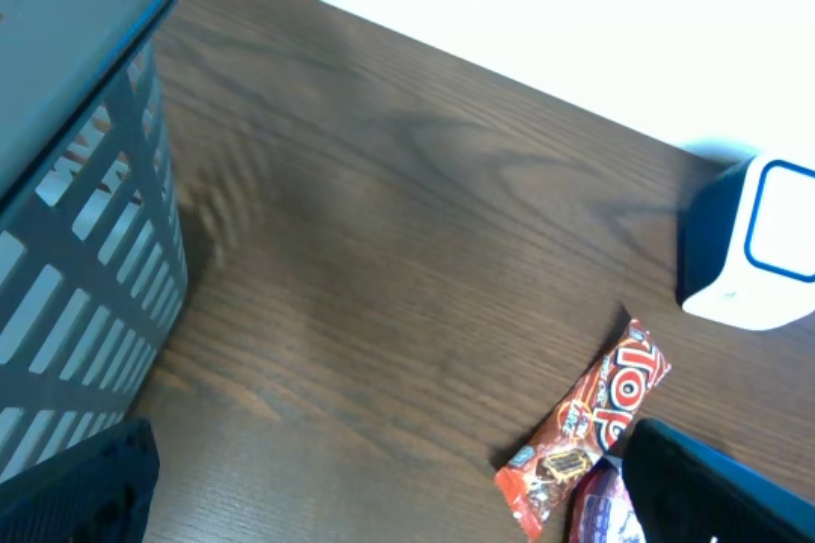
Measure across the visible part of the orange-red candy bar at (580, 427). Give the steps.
Physical size ≈ 16.3 cm
Edges: (512, 510), (651, 341)
Apparent size = √((651 - 512)² + (510 - 341)²) = 219 px
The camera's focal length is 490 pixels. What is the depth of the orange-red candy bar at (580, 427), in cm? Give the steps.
Depth = focal length × physical size / apparent size = 490 × 16.3 / 219 = 36.5 cm
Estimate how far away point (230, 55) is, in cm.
39.8
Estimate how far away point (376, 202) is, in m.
0.39
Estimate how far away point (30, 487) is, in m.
0.07
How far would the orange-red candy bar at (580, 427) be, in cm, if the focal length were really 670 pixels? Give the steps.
Depth = focal length × physical size / apparent size = 670 × 16.3 / 219 = 49.9 cm
